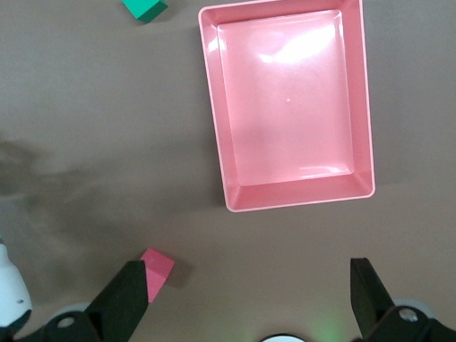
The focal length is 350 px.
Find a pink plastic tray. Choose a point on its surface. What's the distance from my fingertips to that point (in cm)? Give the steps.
Where the fingertips would meet: at (248, 263), depth ≈ 16.4 cm
Pink plastic tray: at (284, 57), depth ≈ 61.0 cm
Ahead = object depth - fingertip depth = 61.0 - 16.4 = 44.6 cm
Right of the fingertips ≈ 3.3 cm
Down from the fingertips ≈ -20.0 cm
Total distance = sqrt(ahead^2 + right^2 + down^2) = sqrt(44.6^2 + 3.3^2 + (-20.0)^2) = 49.0 cm
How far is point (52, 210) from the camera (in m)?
0.67
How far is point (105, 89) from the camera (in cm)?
62.5
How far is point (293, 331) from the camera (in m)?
0.72
